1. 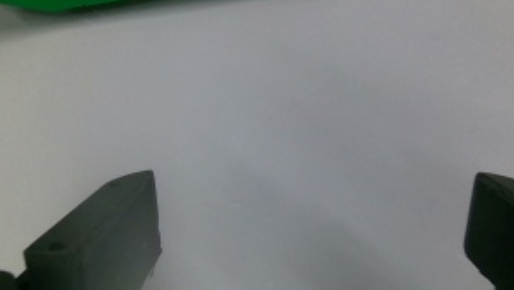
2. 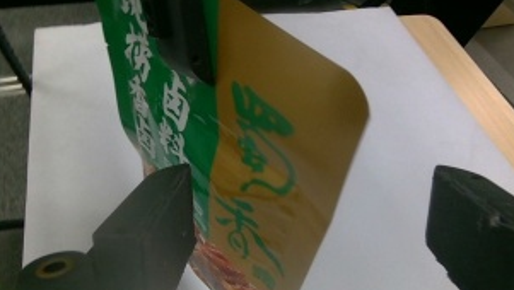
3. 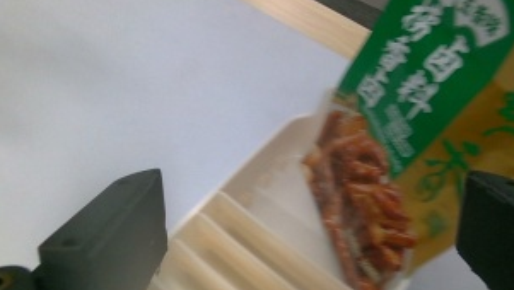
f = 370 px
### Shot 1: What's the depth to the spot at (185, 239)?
15.2 cm.

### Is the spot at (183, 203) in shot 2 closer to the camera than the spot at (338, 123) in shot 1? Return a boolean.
True

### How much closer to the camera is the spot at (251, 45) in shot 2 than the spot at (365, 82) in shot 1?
7.5 cm.

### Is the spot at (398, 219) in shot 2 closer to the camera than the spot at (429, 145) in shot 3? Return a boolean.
False

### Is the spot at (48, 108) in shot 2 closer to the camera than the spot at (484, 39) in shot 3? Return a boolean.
False

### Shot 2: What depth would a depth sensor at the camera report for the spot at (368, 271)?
31.8 cm.

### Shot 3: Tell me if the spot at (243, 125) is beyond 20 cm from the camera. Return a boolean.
True

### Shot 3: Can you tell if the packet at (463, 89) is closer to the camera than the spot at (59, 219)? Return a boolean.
True

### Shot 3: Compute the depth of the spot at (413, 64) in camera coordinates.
21.9 cm.

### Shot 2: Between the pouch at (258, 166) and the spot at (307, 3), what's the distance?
181.9 cm.

